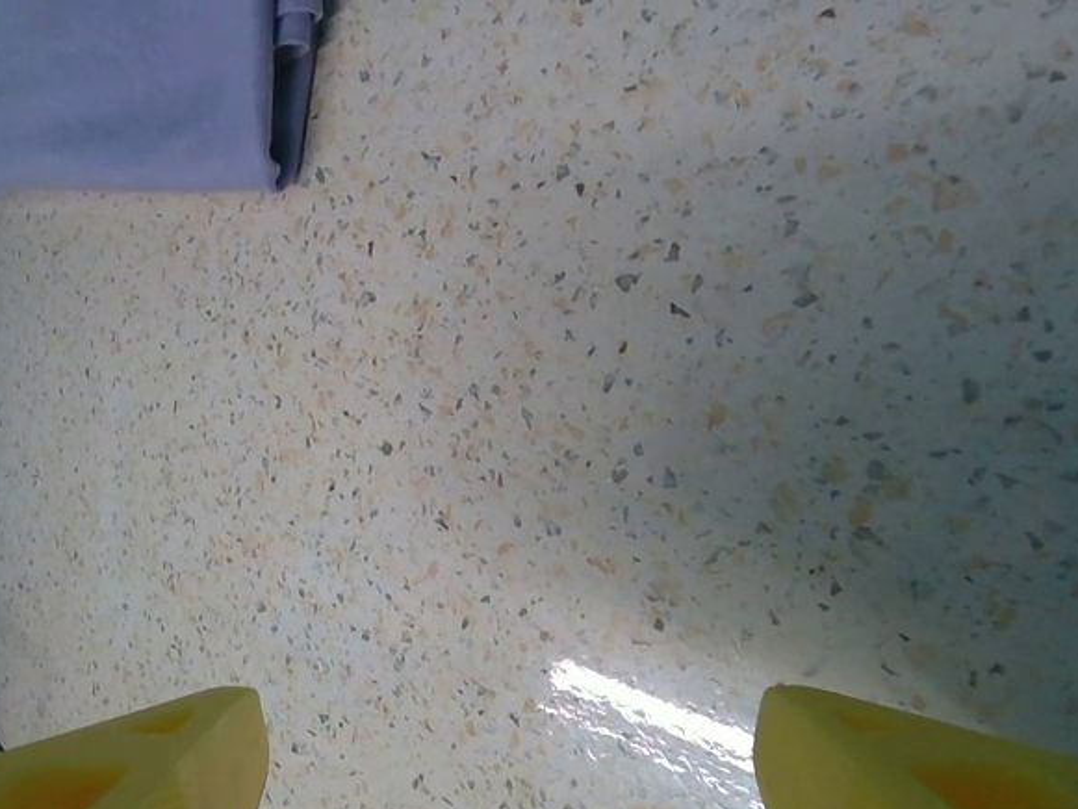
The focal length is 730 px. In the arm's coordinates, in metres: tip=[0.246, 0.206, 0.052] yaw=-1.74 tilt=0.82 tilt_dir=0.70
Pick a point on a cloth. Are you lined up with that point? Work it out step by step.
Cloth: pixel (101, 91)
Where the gripper would land if lowered straight down: (665, 655)
Error right in the picture ≈ -0.198 m
Error up in the picture ≈ 0.163 m
Picture right, in the arm's axes = (cos(yaw), sin(yaw)) = (cos(-1.74), sin(-1.74)) = (-0.168, -0.986)
Picture up, in the arm's axes = (-sin(yaw), cos(yaw)) = (0.986, -0.168)
Move = error right * picture right + error up * picture up = -0.198 * (-0.168, -0.986) + 0.163 * (0.986, -0.168) = (0.194, 0.168) m
Target = tip + move = (0.246, 0.206) + (0.194, 0.168) = (0.440, 0.374) m
Distance to move = sqrt(0.194^2 + 0.168^2) = 0.257 m
Lined up (within 0.02 m)? 0.257 >= 0.02, so no
